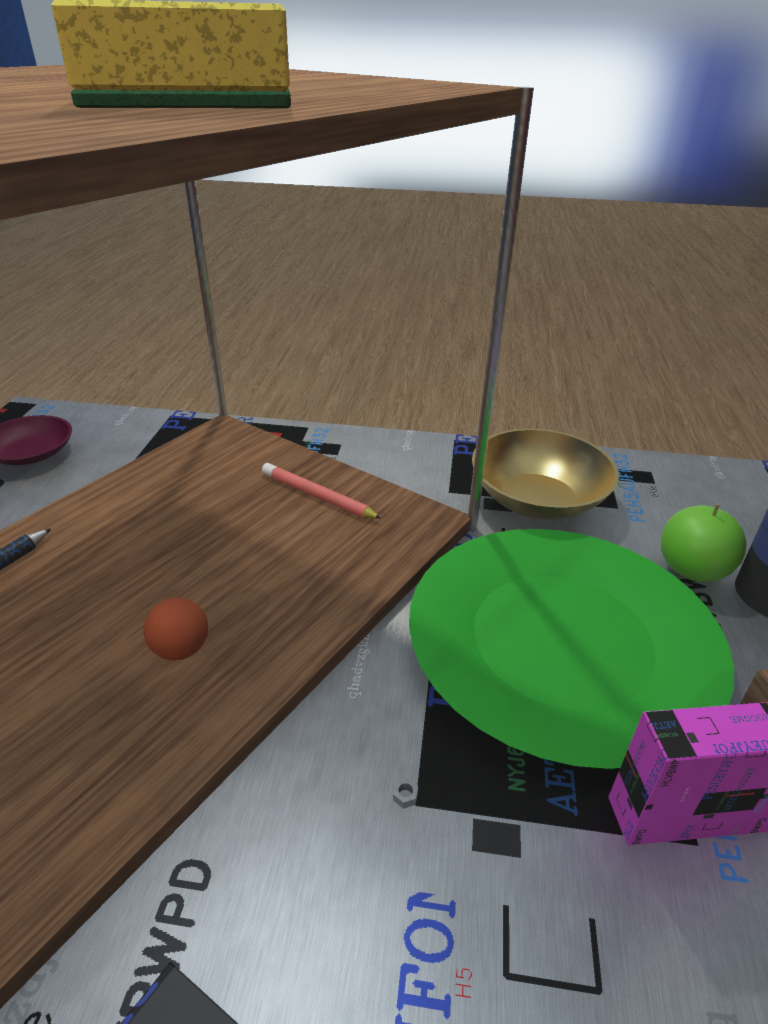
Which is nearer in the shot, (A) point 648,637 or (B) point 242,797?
(B) point 242,797

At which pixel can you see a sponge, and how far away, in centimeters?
[174, 53], 26.2 centimeters

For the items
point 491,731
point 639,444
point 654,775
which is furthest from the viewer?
point 639,444

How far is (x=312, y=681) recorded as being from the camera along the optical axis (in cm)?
42.8

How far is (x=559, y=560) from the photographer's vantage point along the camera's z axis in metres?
0.53

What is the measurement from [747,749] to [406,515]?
12.28 inches

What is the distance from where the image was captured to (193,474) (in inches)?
23.91

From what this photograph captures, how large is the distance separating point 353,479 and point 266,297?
7.772 ft

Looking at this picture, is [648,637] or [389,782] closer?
[389,782]

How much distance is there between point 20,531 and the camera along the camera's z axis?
537 mm

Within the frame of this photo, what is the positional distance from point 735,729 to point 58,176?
354 mm

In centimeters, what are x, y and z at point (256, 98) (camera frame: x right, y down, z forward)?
(-5.3, -17.0, 27.5)

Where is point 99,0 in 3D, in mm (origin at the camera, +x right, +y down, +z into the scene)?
(-107, -192, 251)

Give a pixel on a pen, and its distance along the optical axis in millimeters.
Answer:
[319, 491], 573 millimeters

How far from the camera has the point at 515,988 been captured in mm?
303

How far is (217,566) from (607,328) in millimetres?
2395

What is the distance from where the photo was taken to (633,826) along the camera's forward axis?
347 mm

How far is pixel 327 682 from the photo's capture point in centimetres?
43.9

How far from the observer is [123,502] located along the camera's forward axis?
571 mm
